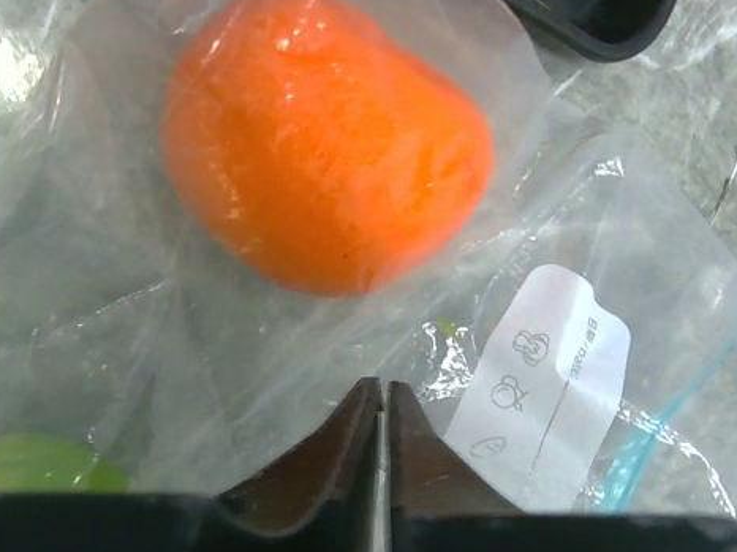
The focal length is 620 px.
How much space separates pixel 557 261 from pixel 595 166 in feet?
0.140

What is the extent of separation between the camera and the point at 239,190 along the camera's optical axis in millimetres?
132

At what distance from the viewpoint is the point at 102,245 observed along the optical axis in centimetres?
16.4

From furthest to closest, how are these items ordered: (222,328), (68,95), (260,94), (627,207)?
(627,207)
(222,328)
(68,95)
(260,94)

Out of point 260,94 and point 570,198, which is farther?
point 570,198

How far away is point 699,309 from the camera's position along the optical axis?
0.309 meters

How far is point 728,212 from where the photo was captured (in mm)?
309

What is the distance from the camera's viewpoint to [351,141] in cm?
12.8

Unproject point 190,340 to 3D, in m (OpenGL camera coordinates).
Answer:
(-0.050, -0.019, -0.179)

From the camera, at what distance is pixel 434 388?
0.742ft

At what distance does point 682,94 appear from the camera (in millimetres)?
276

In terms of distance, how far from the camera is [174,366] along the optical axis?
17.8 cm

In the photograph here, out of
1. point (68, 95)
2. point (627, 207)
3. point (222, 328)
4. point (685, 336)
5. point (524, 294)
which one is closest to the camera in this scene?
point (68, 95)

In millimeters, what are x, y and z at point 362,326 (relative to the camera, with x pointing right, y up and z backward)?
(-2, -17, -207)

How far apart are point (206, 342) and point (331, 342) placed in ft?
0.133

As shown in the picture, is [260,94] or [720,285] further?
[720,285]

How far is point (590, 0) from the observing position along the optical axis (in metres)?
0.235

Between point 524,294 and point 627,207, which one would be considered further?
point 627,207

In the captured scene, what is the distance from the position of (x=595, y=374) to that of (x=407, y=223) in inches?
6.89

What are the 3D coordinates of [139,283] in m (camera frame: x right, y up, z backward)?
(-0.061, -0.002, -0.170)

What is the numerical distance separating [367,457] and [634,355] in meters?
0.231
